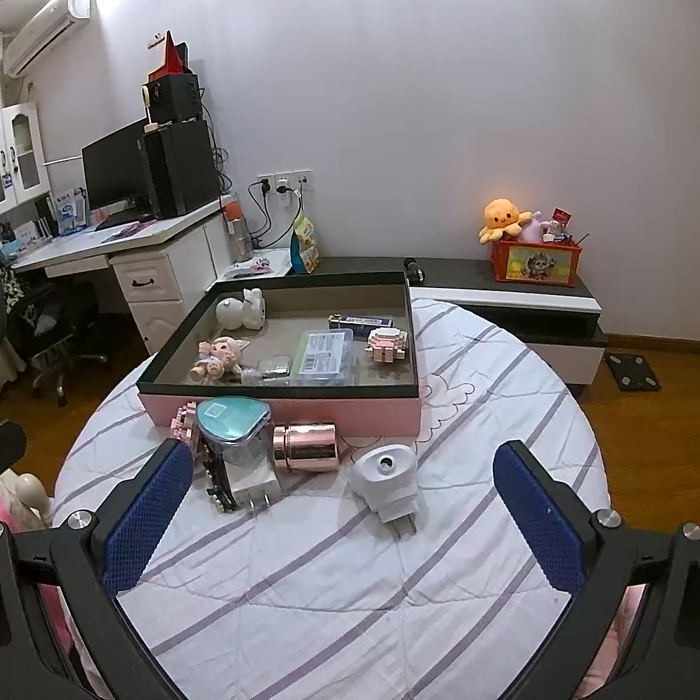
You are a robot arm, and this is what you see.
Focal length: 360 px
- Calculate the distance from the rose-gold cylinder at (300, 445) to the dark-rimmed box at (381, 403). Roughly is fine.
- 3in
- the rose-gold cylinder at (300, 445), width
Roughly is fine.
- 2in
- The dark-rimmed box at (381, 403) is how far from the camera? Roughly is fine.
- 12in
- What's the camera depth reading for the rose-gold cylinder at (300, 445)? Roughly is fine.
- 11in
